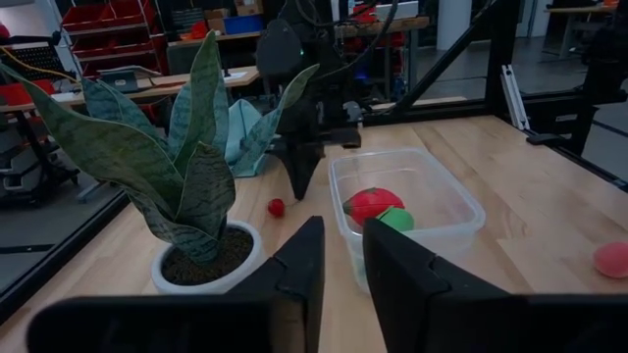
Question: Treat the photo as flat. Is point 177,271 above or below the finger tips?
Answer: Below

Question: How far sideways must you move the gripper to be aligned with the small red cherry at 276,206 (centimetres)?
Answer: 6.8 centimetres to the left

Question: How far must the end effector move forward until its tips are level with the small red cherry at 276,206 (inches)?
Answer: 12.1 inches

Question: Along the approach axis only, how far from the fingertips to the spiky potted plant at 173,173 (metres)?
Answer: 0.095 metres

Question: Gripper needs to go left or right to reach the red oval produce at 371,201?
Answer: Right

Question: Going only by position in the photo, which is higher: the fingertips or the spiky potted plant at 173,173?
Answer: The spiky potted plant at 173,173

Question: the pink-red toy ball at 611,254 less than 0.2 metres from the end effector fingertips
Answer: No

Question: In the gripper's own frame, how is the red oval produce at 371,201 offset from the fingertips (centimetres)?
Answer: 5.3 centimetres to the right, 9.6 centimetres down and 24.7 centimetres forward

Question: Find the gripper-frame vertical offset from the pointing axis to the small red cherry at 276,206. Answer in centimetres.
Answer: 13.1 centimetres down

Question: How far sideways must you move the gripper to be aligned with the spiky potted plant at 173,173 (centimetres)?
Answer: 10.2 centimetres to the left

